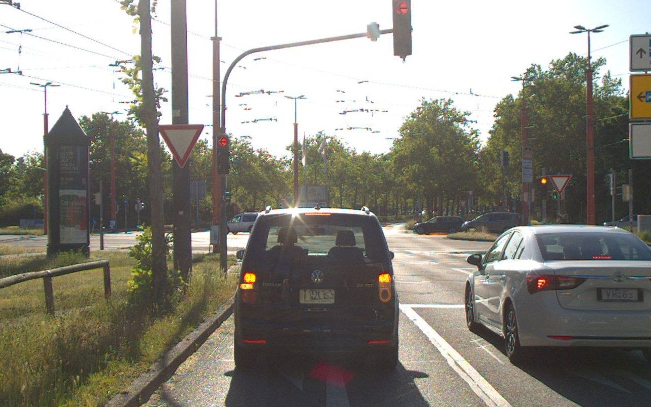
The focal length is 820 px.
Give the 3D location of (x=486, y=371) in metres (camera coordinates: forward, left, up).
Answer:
(8.28, -1.64, -1.63)

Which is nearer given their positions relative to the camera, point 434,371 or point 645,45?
point 434,371

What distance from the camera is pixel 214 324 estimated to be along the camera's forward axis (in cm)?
1087

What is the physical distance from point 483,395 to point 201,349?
3.66 metres

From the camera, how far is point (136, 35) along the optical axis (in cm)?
1247

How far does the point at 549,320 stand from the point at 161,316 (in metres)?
5.77

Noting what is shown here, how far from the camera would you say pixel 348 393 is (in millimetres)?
7367

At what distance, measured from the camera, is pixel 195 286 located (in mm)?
13782

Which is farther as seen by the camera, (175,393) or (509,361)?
(509,361)

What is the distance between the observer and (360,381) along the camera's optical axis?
7692 mm

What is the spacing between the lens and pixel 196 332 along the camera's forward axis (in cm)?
1014

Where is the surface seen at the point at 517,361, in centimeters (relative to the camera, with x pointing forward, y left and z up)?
(899, -212, -166)

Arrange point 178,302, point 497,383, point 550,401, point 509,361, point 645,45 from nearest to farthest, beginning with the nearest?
point 550,401
point 497,383
point 509,361
point 178,302
point 645,45

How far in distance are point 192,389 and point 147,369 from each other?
21.5 inches

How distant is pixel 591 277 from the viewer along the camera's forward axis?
809cm

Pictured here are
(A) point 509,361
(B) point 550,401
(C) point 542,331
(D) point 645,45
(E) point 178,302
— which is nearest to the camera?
(B) point 550,401

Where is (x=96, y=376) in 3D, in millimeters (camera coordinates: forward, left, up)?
(6941, 1953, -1406)

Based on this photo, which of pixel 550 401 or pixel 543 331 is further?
pixel 543 331

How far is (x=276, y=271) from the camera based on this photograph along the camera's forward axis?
7969mm

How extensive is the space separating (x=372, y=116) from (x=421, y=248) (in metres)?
8.77

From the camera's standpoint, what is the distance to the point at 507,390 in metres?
7.41

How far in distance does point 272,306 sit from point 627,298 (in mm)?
3554

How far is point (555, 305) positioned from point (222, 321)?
5224mm
